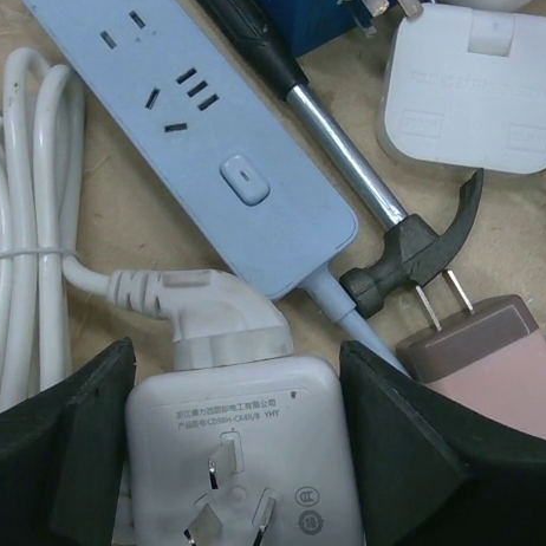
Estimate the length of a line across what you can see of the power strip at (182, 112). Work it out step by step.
True size ≈ 4.3 cm
Opposite edges: (137, 148), (235, 71)
Size in pixels = sqrt((235 - 137)^2 + (148 - 71)^2) = 125 px
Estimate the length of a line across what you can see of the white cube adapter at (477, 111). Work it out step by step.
True size ≈ 5.4 cm
Opposite edges: (470, 167), (492, 11)
Size in pixels = sqrt((492 - 470)^2 + (167 - 11)^2) = 158 px
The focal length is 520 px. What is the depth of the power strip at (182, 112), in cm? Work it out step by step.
Depth = focal length * true size / size in pixels = 520 * 4.3 / 125 = 17.9 cm
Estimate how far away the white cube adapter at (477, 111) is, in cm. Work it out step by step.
Depth = focal length * true size / size in pixels = 520 * 5.4 / 158 = 17.8 cm
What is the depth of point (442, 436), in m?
0.080
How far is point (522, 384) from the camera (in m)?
0.158
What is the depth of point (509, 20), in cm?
17.5
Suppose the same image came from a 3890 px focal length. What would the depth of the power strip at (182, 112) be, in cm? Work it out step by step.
Depth = focal length * true size / size in pixels = 3890 * 4.3 / 125 = 133.8 cm
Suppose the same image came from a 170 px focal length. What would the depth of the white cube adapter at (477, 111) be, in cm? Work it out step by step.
Depth = focal length * true size / size in pixels = 170 * 5.4 / 158 = 5.8 cm
